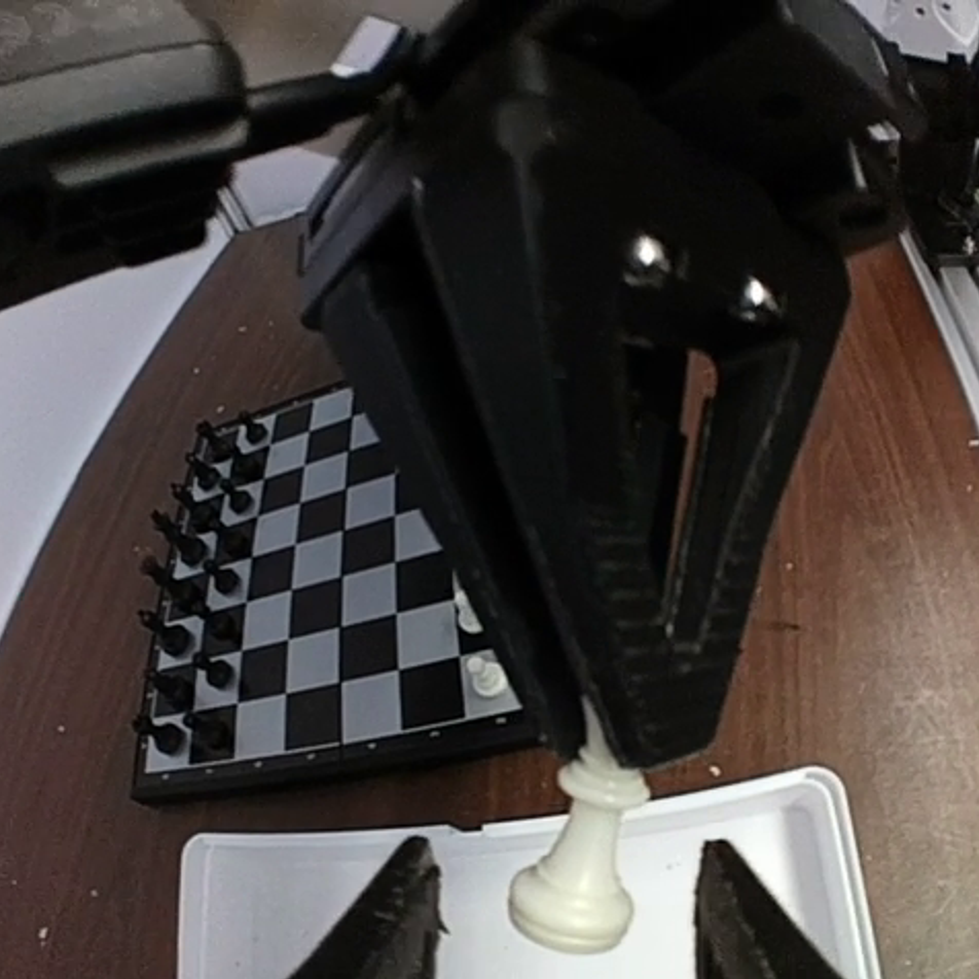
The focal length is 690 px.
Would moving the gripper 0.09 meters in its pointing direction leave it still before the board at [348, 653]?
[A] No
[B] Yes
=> [B]
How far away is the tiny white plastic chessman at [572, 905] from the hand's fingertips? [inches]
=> 0.2 inches.
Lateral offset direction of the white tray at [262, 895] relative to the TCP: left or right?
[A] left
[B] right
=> [A]
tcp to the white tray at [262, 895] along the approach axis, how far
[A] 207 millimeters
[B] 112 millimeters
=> [B]
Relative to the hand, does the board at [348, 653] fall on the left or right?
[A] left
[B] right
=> [A]
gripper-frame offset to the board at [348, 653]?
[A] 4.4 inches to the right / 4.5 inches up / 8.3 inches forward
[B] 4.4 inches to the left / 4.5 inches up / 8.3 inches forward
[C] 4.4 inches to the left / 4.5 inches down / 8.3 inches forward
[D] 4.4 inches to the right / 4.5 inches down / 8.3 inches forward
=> [C]
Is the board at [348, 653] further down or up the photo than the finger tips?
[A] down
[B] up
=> [B]
